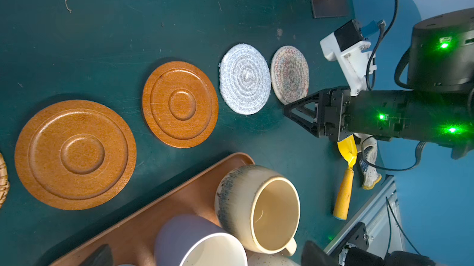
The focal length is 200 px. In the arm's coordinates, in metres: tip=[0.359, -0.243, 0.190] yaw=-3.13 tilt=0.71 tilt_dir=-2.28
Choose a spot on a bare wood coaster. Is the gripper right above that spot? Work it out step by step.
Bare wood coaster: pixel (76, 142)
Going straight down, the gripper lands at: (137, 174)
Gap right in the picture ≈ -0.064 m
Gap up in the picture ≈ 0.038 m
Picture right, in the arm's axes = (cos(yaw), sin(yaw)) = (cos(-3.13), sin(-3.13)) = (-1.000, -0.012)
Picture up, in the arm's axes = (-sin(yaw), cos(yaw)) = (0.012, -1.000)
Move = gap right * picture right + gap up * picture up = -0.064 * (-1.000, -0.012) + 0.038 * (0.012, -1.000) = (0.064, -0.037) m
New position = tip + move = (0.359, -0.243) + (0.064, -0.037) = (0.423, -0.280) m
Length of the move = sqrt(0.064^2 + (-0.037)^2) = 0.074 m
Lined up (within 0.02 m)? 0.074 >= 0.02, so no
